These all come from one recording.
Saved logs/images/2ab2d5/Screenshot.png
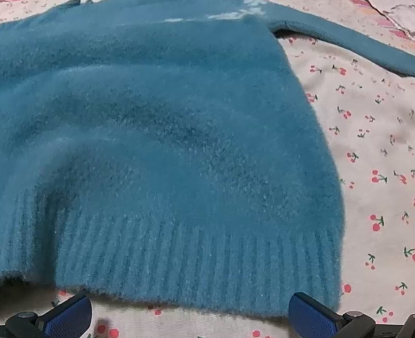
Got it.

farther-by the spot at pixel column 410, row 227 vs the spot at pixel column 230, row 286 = 1.7 in.
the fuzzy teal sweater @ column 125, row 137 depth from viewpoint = 8.8 in.
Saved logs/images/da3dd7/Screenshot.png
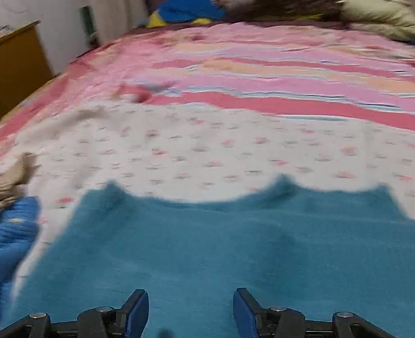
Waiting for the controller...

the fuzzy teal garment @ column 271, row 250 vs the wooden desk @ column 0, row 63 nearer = The fuzzy teal garment.
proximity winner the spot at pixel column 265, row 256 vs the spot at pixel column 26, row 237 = The spot at pixel column 265, row 256.
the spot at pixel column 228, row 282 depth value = 7.8 in.
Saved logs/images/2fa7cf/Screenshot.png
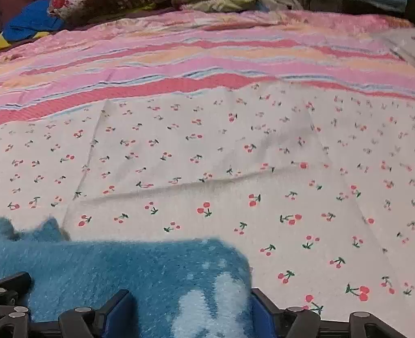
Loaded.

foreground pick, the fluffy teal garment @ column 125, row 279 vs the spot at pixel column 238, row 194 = The fluffy teal garment @ column 125, row 279.
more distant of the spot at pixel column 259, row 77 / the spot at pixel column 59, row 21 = The spot at pixel column 59, row 21.
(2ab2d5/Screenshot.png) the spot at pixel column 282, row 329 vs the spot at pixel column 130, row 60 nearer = The spot at pixel column 282, row 329.
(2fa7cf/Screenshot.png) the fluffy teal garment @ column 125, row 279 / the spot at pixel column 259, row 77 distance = 16.0 in.
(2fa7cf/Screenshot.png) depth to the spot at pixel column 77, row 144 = 14.0 in.
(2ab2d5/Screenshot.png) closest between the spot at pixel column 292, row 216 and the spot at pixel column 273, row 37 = The spot at pixel column 292, row 216.
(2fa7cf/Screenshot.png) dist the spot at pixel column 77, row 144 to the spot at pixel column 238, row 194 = 8.4 in.
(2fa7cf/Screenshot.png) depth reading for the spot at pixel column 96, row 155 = 13.3 in.
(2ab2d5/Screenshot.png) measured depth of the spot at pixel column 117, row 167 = 8.1 in.
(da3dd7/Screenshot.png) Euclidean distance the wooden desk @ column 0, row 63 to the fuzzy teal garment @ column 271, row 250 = 53.6 in.
